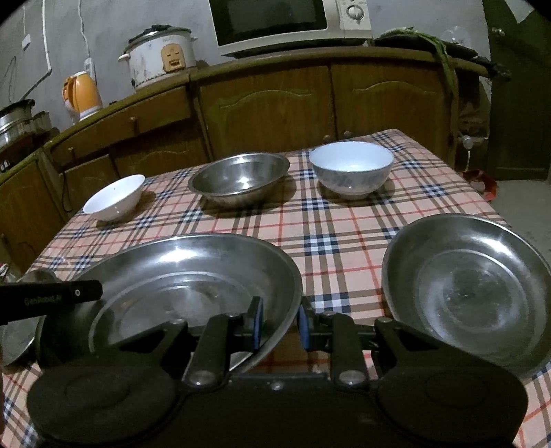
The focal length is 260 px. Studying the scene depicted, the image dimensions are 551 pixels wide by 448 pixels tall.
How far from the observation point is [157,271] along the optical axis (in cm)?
21.4

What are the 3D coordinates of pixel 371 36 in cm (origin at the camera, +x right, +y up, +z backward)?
(27.2, 59.1, -52.8)

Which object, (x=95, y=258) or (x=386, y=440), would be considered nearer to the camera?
(x=386, y=440)

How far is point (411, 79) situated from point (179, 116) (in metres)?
0.668

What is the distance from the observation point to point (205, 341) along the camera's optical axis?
0.242 ft

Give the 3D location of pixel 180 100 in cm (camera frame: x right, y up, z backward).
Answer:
(-27.5, 40.2, -61.4)

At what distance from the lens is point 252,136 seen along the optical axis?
692 mm

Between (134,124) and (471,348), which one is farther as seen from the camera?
(134,124)

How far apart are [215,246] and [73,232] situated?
483 millimetres

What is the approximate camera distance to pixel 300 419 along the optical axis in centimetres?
4.3

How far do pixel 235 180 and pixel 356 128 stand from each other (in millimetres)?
408

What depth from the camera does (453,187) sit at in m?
0.347

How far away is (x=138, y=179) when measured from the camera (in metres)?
0.484

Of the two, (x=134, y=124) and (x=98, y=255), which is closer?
(x=98, y=255)

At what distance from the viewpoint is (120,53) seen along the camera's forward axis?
0.869m

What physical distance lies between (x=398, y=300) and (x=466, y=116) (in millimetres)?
908

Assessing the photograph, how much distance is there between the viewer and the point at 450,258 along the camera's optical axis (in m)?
0.241

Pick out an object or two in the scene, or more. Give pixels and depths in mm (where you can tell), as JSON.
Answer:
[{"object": "large steel plate", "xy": [193, 275], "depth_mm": 210}, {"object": "orange kettle", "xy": [82, 92], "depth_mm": 692}, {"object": "grey floor", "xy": [517, 196]}, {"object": "rice cooker", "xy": [161, 58], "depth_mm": 663}, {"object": "microwave", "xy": [275, 20], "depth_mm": 532}]
